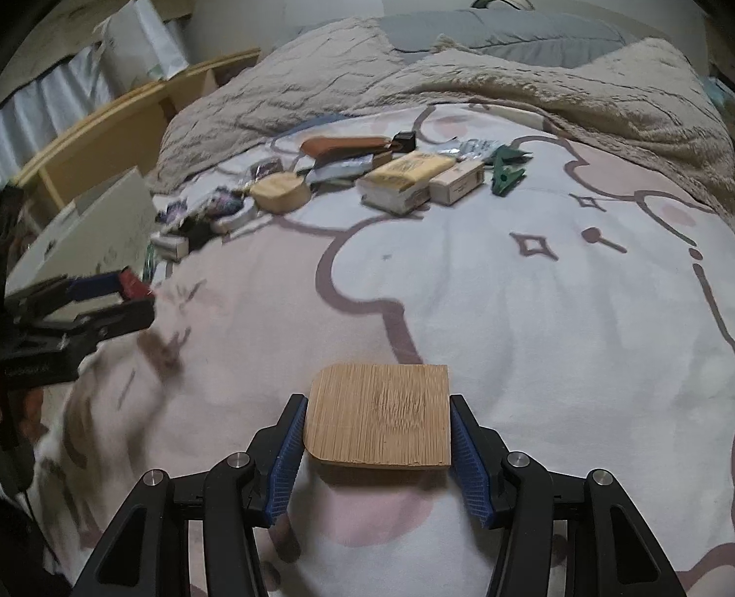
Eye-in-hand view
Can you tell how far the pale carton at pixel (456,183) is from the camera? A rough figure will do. Approx. 9 inches
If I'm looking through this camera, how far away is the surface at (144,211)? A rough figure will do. Approx. 12 inches
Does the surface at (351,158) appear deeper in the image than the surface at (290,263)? Yes
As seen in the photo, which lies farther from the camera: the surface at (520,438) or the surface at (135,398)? The surface at (135,398)
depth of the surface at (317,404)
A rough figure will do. Approx. 4 inches
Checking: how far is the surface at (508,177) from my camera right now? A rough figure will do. Approx. 9 inches
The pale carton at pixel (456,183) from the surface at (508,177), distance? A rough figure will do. Approx. 2 inches
